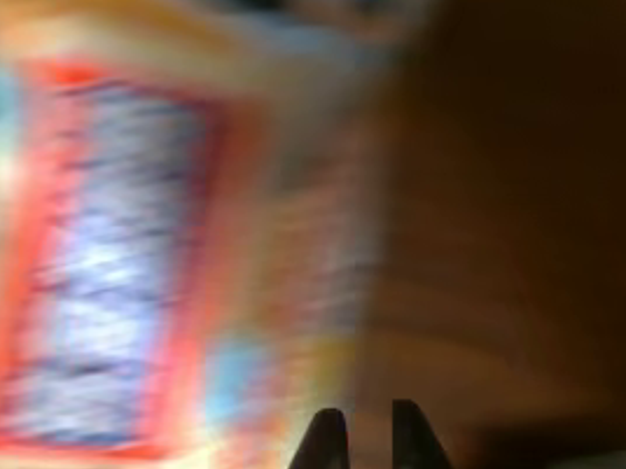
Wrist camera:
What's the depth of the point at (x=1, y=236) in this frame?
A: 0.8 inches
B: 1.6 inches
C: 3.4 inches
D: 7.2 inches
D

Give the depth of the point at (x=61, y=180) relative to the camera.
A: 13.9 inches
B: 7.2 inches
B

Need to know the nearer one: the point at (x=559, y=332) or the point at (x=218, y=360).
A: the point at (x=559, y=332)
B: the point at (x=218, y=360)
B

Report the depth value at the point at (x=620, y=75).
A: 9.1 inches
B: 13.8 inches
A

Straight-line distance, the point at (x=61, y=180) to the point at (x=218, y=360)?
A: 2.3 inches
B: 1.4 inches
A

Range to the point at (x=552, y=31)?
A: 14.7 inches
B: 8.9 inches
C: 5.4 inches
B

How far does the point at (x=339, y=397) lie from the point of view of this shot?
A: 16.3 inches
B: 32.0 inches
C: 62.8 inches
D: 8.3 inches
D

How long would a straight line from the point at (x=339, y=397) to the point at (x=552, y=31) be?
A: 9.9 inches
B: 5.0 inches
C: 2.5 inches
B

